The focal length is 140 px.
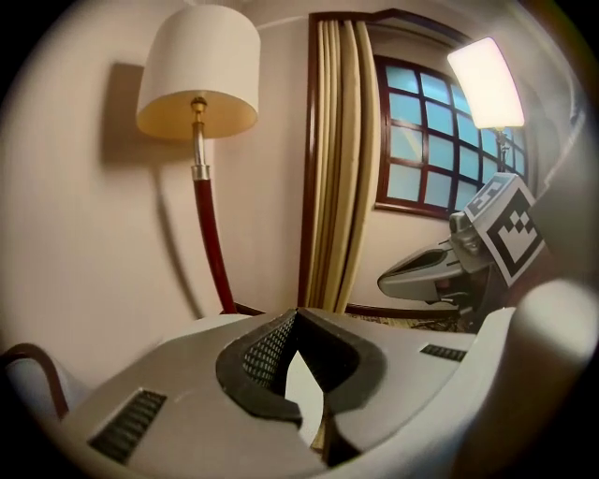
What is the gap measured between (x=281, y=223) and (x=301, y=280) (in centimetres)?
35.3

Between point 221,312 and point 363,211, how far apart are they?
1.220 m

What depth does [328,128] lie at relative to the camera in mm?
578

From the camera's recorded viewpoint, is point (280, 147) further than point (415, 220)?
No

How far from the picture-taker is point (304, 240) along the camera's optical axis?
0.728m

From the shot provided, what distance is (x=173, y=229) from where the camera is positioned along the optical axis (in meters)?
0.574

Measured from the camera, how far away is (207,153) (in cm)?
68.2

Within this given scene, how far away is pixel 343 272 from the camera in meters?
0.753

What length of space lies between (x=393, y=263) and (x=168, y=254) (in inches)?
55.26

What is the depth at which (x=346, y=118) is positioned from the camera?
1.774 feet

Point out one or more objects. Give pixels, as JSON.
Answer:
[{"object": "window", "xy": [426, 139]}]

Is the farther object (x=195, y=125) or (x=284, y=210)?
(x=284, y=210)

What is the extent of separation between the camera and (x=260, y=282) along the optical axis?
3.049 ft

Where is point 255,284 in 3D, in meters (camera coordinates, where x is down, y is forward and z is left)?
(0.343, 0.954, 0.295)

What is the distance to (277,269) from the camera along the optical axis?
2.809 ft

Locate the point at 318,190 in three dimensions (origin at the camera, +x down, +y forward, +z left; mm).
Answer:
(-228, 669, -108)

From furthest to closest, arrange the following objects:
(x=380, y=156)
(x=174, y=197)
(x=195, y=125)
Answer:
1. (x=380, y=156)
2. (x=174, y=197)
3. (x=195, y=125)

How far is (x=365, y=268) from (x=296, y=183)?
79.3cm
